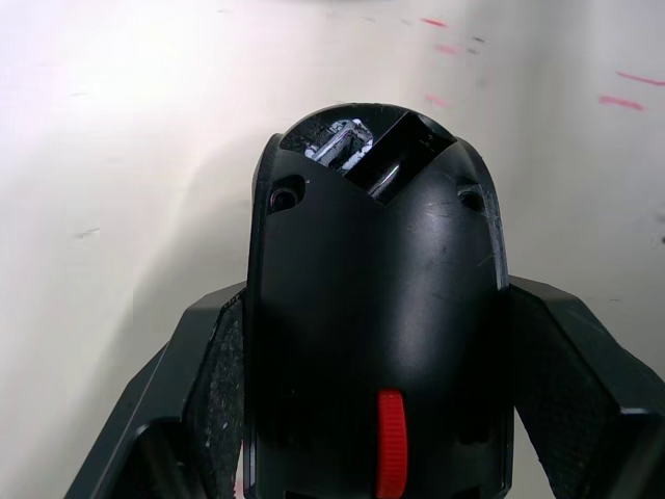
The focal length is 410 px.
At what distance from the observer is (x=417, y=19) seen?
210 millimetres

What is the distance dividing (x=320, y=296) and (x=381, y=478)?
0.03m

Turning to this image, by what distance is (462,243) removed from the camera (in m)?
0.09

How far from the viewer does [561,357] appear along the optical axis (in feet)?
0.21

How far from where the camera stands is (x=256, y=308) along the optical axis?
8.2 cm

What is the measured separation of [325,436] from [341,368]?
1.2 cm

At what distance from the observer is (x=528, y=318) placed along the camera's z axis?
7.7 centimetres

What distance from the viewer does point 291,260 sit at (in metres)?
0.08

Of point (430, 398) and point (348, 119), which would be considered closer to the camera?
point (430, 398)

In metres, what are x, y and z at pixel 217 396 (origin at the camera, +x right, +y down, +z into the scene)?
(-0.018, 0.024, 0.065)

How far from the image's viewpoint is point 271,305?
81 millimetres

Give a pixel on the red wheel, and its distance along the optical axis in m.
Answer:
(390, 455), 0.068 m

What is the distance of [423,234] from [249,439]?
53 millimetres

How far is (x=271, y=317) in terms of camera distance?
0.08 metres

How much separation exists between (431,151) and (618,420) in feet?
0.22

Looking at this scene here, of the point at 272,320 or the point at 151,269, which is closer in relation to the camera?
the point at 272,320

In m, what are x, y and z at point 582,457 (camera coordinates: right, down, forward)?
(0.037, 0.031, 0.061)
